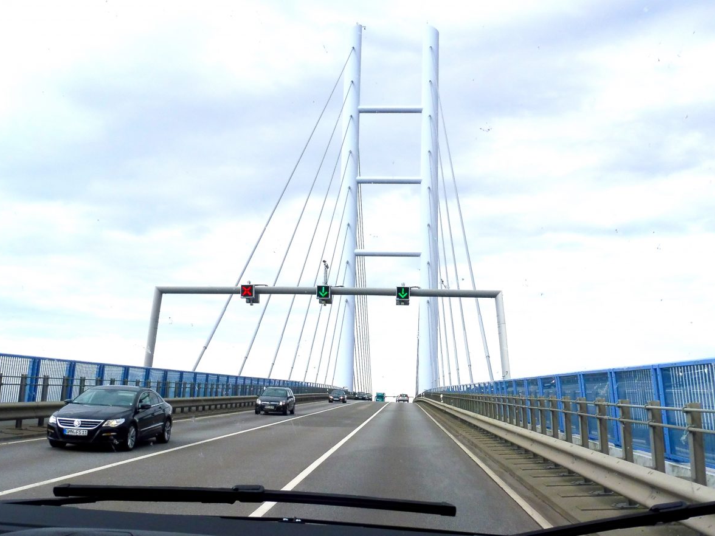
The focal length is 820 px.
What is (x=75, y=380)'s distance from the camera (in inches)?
1004

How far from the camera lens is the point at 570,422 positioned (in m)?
13.3

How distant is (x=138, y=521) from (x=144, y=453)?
498 inches

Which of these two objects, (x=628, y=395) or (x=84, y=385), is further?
(x=84, y=385)

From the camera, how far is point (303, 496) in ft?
14.4

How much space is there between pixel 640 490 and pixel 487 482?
14.7ft

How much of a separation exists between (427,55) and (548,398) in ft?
137

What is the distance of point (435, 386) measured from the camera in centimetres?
6250

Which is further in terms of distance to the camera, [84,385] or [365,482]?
[84,385]

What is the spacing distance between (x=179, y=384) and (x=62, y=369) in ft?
41.2

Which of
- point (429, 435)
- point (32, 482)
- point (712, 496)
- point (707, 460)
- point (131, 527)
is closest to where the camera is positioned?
point (131, 527)

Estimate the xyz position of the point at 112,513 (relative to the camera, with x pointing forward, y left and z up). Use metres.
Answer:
(4.46, 1.34, -1.34)

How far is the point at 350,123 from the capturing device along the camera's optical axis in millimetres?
54404

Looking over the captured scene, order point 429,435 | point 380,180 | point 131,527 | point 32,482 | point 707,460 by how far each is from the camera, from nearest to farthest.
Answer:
point 131,527, point 707,460, point 32,482, point 429,435, point 380,180

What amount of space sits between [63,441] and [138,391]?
2.68m

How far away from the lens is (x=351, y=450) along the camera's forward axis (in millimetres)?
18203

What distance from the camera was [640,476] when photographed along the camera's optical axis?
7972 millimetres

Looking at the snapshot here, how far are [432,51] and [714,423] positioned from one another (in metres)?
46.8

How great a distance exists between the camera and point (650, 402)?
9686mm

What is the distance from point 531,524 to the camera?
829 centimetres

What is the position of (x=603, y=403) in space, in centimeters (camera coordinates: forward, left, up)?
(1071, -320, -176)

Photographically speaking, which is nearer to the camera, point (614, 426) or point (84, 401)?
point (614, 426)

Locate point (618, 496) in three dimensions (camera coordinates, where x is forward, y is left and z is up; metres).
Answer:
(10.14, -3.21, -2.82)
